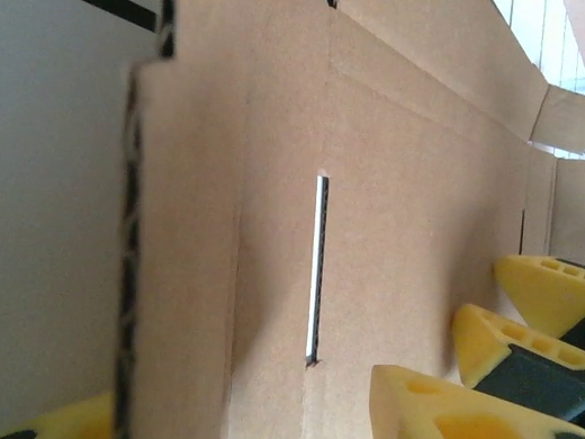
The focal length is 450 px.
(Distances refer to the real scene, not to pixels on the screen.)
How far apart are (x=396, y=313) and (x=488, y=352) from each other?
0.057m

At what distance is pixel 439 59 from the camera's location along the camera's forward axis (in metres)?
0.191

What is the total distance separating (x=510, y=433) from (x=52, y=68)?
0.094 meters

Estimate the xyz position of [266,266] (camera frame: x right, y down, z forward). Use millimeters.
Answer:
(-6, 11, 106)

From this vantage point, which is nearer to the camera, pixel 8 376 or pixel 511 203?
pixel 8 376

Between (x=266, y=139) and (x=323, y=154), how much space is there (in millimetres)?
28

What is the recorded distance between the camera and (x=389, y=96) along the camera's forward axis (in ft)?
0.528

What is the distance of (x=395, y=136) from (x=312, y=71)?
6.1 centimetres

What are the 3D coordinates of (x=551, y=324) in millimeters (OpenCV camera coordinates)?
(156, 63, 266)

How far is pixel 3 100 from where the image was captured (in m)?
0.070

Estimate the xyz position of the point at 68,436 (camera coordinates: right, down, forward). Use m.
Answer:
(-0.032, 0.031, 0.063)

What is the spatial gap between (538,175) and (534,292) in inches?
5.25

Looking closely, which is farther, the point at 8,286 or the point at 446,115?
the point at 446,115

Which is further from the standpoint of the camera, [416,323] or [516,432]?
[416,323]

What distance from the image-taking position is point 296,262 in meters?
0.118

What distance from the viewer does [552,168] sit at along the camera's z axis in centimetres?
39.4

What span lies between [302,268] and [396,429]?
53 mm

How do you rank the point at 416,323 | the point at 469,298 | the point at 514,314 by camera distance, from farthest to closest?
the point at 514,314 > the point at 469,298 > the point at 416,323

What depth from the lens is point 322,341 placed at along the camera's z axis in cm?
13.5

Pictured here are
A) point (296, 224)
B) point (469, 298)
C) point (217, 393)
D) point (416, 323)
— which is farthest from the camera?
point (469, 298)

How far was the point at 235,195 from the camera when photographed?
92 mm

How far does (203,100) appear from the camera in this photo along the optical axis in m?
0.078

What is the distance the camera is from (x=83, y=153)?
0.080 metres
